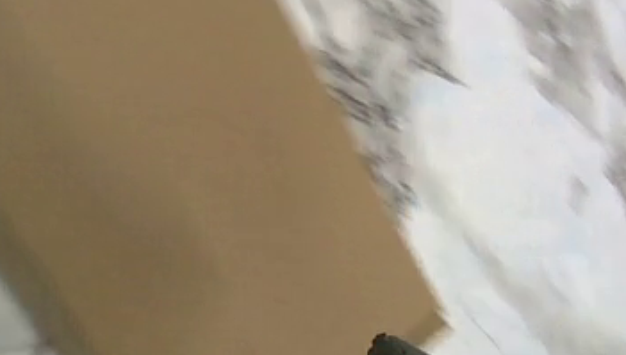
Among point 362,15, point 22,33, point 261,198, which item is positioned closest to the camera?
point 22,33

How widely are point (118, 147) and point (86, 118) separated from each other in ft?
0.033

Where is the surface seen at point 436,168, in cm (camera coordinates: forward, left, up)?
(29.6, -4.3, 0.2)

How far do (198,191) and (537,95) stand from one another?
17.4 centimetres

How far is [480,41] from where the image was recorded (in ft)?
1.005

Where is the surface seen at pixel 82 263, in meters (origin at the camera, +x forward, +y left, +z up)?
(0.177, 0.054, -0.020)

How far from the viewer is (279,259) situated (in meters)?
0.200

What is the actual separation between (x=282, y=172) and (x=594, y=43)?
0.184 m

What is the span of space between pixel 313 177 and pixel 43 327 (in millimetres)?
89

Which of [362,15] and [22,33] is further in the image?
[362,15]

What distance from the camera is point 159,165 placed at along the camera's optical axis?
185 mm

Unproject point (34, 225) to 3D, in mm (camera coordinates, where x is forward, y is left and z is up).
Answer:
(172, 64, -11)

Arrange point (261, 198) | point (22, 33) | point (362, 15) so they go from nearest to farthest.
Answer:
1. point (22, 33)
2. point (261, 198)
3. point (362, 15)

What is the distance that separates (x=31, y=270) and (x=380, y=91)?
0.485 feet

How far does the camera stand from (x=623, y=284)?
0.342 metres

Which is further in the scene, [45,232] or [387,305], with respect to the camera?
[387,305]

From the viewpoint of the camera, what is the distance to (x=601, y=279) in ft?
1.102

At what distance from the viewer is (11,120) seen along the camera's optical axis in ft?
0.555

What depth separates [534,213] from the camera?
318 millimetres

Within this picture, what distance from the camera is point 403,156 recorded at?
289mm

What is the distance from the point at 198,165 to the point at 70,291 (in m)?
0.044

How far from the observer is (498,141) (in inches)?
12.20
